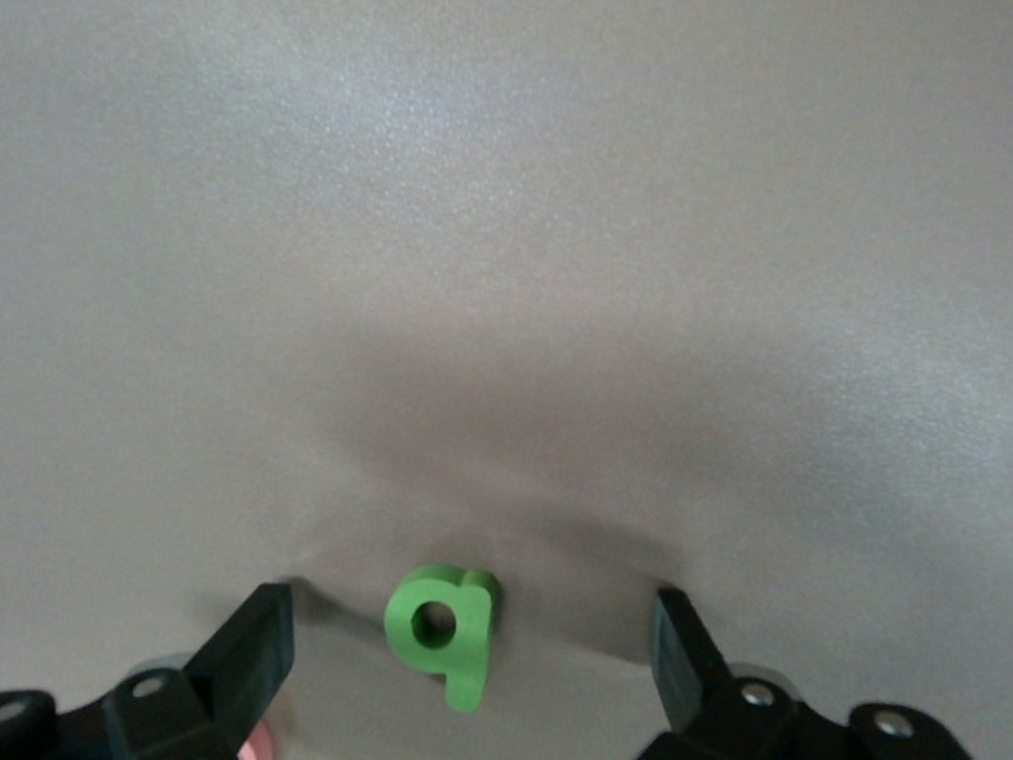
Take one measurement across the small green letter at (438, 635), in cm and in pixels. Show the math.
Actual span ~ 2.5 cm
Edges: (384, 628), (489, 643)
Apparent span = sqrt((489 - 384)**2 + (643 - 628)**2) = 106 px
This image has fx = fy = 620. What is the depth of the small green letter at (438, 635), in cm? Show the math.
Distance = focal length * actual span / apparent span = 620 * 2.5 / 106 = 14.6 cm
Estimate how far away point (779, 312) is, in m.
0.132
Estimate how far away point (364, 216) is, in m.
0.134
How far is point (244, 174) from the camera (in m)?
0.134
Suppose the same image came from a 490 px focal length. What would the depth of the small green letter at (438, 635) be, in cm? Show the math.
Distance = focal length * actual span / apparent span = 490 * 2.5 / 106 = 11.6 cm
